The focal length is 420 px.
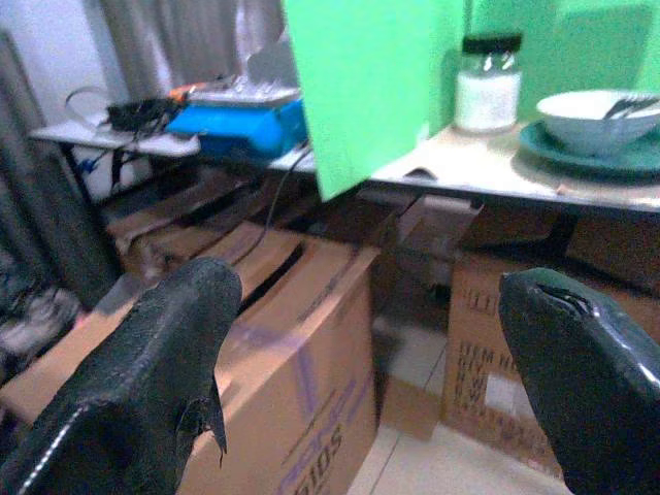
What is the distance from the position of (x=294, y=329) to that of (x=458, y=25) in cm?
61.3

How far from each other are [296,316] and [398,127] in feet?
1.110

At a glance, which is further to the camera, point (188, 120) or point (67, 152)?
point (67, 152)

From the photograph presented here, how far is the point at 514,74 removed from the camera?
0.702m

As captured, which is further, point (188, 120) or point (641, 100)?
point (188, 120)

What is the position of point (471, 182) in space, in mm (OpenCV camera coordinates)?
(190, -89, 579)

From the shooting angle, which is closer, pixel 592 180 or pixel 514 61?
pixel 592 180

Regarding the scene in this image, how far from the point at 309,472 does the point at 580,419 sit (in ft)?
2.339

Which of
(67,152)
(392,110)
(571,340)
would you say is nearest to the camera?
(571,340)

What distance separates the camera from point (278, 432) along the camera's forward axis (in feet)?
1.913

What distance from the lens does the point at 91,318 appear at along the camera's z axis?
68.1cm

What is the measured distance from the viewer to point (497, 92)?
2.330ft

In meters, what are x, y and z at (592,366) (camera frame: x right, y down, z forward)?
(0.042, 0.019, 0.068)

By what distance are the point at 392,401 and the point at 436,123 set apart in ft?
2.249

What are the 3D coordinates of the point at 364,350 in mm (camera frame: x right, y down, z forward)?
(59, 199, 809)

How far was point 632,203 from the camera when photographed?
486 millimetres

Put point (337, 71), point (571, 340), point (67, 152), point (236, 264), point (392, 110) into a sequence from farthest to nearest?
1. point (67, 152)
2. point (236, 264)
3. point (392, 110)
4. point (337, 71)
5. point (571, 340)

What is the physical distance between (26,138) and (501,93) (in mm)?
1141

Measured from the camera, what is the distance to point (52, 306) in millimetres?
883

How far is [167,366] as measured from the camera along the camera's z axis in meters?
0.066

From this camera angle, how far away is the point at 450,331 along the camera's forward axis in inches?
33.98

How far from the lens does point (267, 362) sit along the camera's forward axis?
569 millimetres

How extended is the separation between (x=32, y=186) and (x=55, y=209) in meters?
0.085
